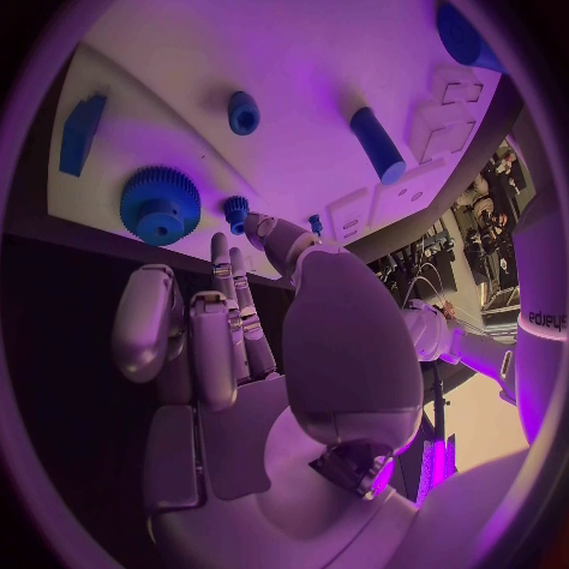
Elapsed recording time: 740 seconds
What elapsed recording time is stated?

740 seconds

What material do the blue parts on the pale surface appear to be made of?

Plastic

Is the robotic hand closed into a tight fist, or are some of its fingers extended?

Some fingers are extended

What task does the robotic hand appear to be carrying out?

Handling or assembling gear parts

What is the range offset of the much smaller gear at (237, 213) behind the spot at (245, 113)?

approximately 75 millimeters

